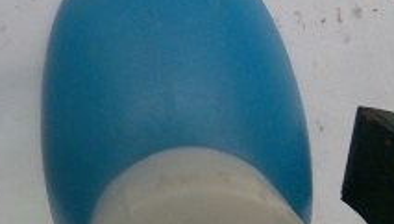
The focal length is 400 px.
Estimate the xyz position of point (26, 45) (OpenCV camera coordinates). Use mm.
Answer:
(-98, -38, 217)

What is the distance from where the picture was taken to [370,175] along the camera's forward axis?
3.87 inches

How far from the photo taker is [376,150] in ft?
0.31

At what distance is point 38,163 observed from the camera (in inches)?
9.40

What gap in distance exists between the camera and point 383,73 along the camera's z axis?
260 millimetres

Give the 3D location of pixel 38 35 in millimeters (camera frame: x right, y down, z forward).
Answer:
(-91, -43, 217)

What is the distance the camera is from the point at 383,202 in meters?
0.10

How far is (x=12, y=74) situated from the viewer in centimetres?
22.0

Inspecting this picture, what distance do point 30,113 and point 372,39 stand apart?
206mm

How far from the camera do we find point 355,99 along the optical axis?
26.2 cm

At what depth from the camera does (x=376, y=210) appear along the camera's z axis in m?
0.10

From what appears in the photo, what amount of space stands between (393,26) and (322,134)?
0.07m

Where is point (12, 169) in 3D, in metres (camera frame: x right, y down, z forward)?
(-0.115, 0.036, 0.236)

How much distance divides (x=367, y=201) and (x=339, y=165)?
17.9 cm

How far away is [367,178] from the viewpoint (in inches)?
3.93
